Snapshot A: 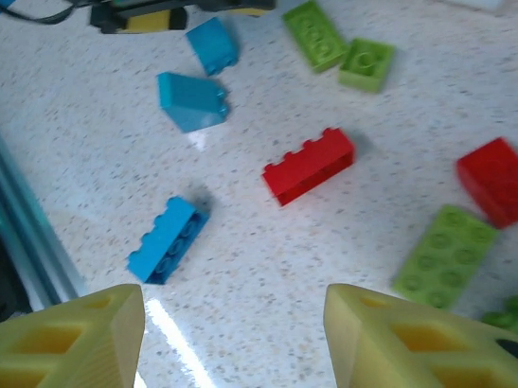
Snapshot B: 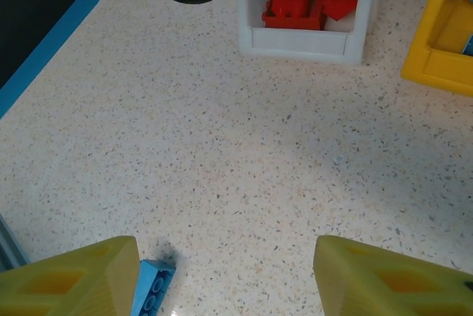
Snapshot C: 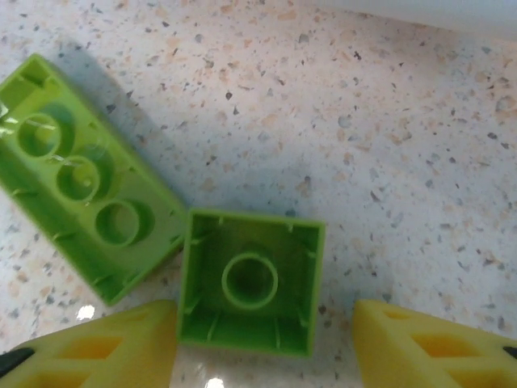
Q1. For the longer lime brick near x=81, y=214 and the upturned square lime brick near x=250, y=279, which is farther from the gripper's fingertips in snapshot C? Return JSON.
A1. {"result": "longer lime brick"}

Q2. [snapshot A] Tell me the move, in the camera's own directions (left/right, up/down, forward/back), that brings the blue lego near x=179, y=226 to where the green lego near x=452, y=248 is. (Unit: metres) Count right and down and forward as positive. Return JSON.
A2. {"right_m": 0.169, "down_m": 0.007, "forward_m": -0.041}

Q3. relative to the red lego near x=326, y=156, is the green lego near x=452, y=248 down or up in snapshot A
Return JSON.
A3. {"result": "down"}

